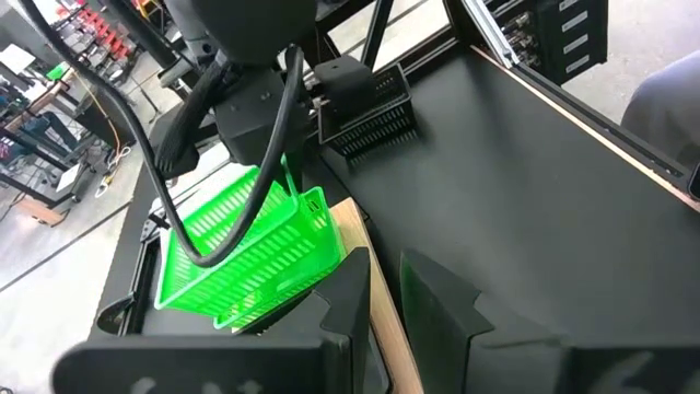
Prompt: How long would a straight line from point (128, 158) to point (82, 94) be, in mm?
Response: 758 millimetres

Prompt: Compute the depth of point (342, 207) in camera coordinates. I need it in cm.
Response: 44.5 centimetres

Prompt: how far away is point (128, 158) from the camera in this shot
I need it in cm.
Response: 361.3 centimetres

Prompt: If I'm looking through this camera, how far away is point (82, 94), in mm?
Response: 3526 millimetres

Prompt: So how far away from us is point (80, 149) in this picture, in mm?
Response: 3741 millimetres

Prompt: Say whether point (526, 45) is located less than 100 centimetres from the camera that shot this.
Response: yes

